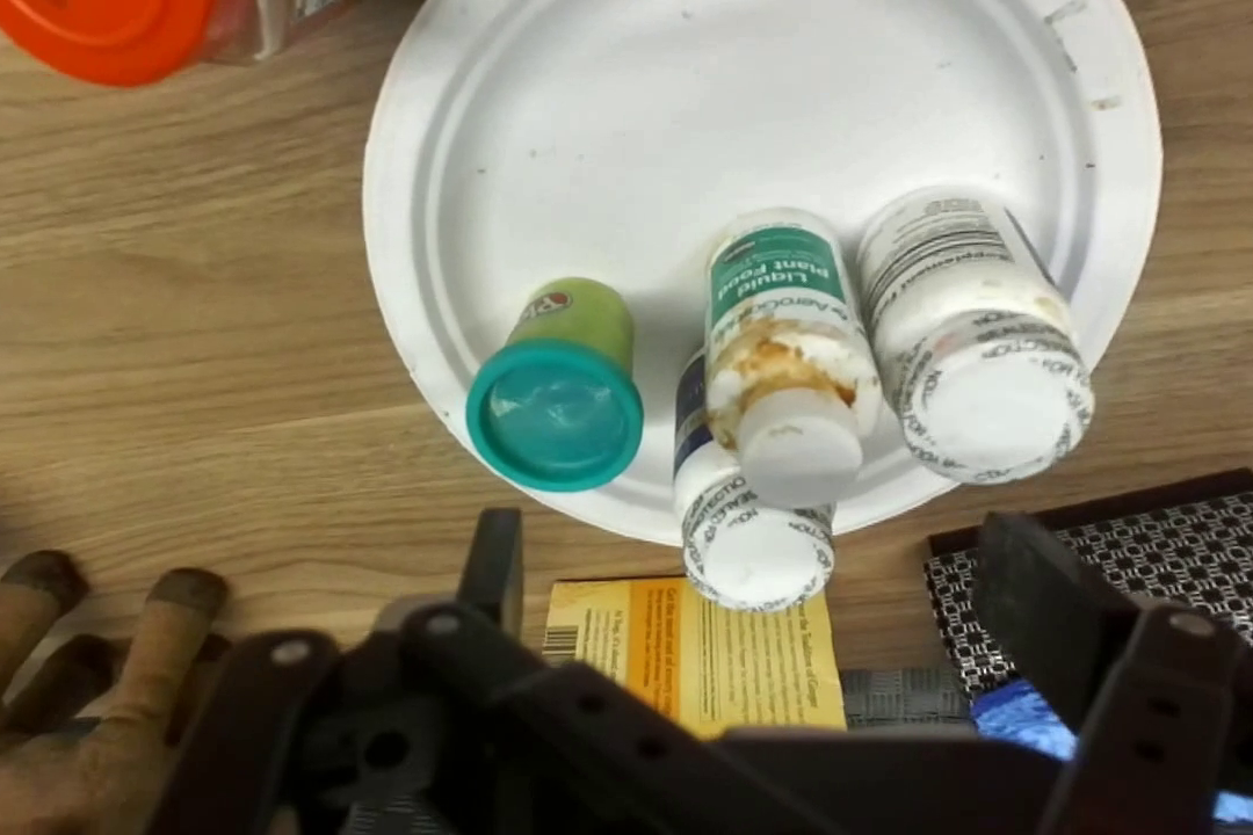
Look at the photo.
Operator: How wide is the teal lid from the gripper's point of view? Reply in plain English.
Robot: Maybe 5.0 centimetres.
